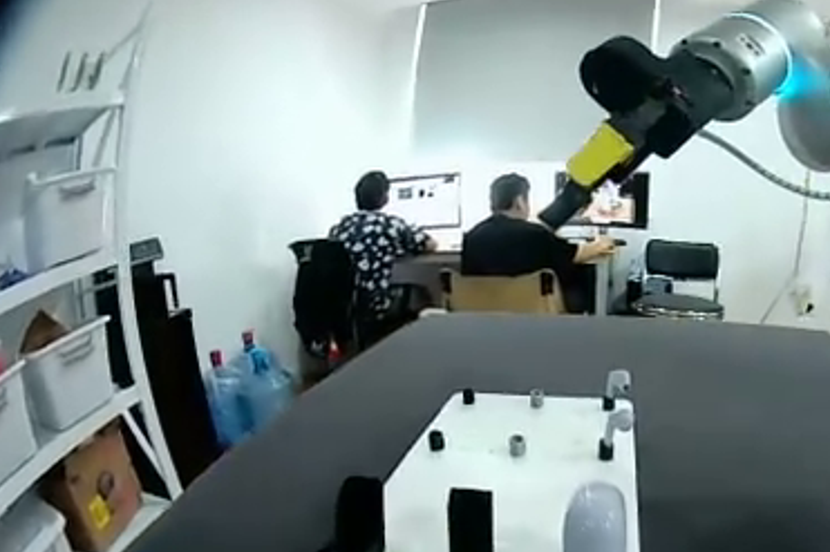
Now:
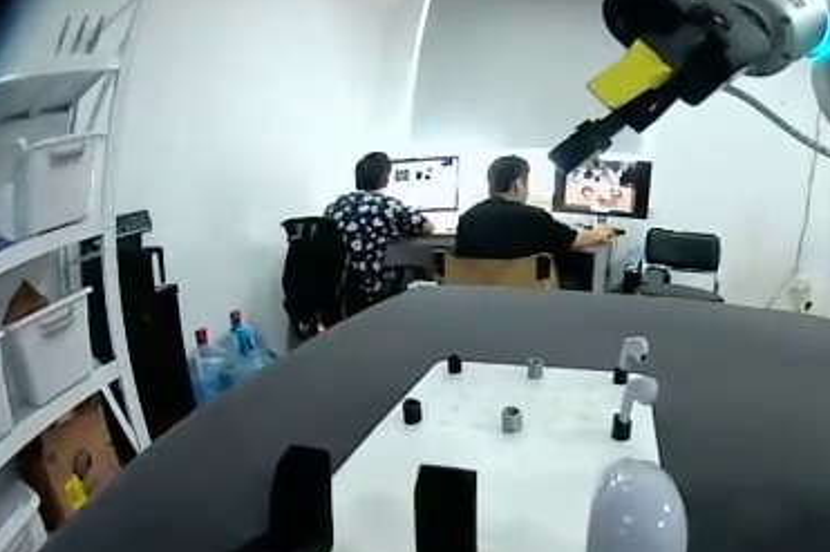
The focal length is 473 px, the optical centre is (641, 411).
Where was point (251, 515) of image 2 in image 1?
[319, 528]
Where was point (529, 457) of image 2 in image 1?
[533, 476]
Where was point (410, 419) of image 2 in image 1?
[435, 446]
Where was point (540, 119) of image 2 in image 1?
[540, 131]
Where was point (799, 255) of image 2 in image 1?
[798, 259]
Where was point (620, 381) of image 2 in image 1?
[608, 407]
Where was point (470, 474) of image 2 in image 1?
[487, 493]
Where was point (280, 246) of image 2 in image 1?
[289, 268]
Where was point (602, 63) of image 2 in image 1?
hidden
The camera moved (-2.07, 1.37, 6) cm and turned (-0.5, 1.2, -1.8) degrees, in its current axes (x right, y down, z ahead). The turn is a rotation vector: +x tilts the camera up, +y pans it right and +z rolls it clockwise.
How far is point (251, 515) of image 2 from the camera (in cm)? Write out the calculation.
Match in image 1: (319, 528)
Lens distortion: too large to triangulate
Depth ≈ 16.1 cm
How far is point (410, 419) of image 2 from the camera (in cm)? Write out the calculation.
Match in image 1: (435, 446)
Lens distortion: too large to triangulate
Depth ≈ 24.3 cm
